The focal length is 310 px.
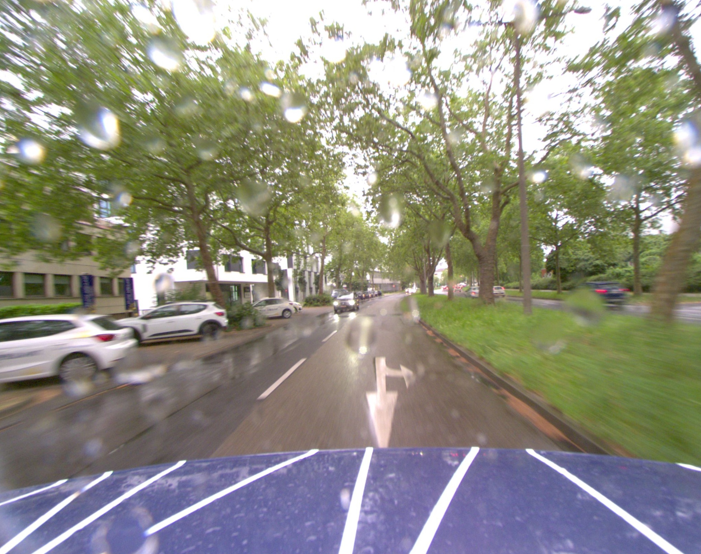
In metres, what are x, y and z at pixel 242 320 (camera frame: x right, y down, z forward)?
(-5.27, 2.17, 15.74)

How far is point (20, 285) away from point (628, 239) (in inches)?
1705

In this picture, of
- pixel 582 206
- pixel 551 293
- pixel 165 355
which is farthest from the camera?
pixel 551 293

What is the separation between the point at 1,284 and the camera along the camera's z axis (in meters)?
19.8

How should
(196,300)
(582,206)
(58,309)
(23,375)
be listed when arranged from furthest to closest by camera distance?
(582,206) → (58,309) → (196,300) → (23,375)

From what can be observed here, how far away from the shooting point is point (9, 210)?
10612mm

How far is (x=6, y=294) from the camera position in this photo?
19.8m

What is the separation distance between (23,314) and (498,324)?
21685 millimetres

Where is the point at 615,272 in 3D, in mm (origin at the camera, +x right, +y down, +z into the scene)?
(29149, -466, 32444)

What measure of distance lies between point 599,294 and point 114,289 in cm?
3344

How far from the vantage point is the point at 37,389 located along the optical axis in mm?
7045

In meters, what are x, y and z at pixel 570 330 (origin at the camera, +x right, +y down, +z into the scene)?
(5.49, 1.33, 7.36)

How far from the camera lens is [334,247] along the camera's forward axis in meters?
45.7

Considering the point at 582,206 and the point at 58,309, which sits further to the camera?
the point at 582,206

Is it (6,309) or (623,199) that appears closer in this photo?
(6,309)

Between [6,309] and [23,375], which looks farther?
[6,309]

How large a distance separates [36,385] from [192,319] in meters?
5.57

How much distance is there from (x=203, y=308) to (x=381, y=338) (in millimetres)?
6933

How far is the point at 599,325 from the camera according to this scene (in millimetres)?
6959

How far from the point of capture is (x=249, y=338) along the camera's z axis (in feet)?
43.0

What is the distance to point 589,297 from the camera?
19.3 meters

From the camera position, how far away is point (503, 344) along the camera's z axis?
6.70 metres

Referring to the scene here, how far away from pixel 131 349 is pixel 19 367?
73.8 inches
